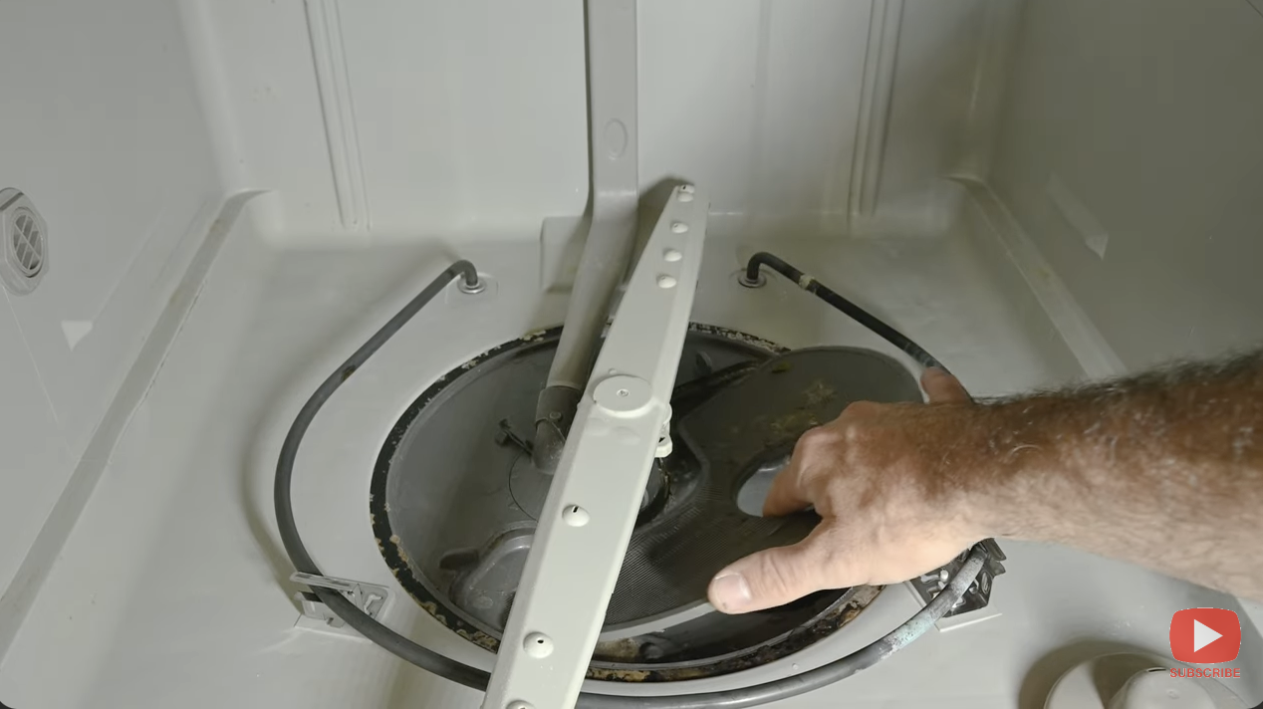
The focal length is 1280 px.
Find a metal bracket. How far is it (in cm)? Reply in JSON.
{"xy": [344, 587], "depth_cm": 62.6}
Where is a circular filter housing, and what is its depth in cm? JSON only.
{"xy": [677, 530], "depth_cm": 68.0}
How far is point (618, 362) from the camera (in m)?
0.64
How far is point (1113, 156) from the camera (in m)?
0.74
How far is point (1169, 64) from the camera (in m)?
0.68
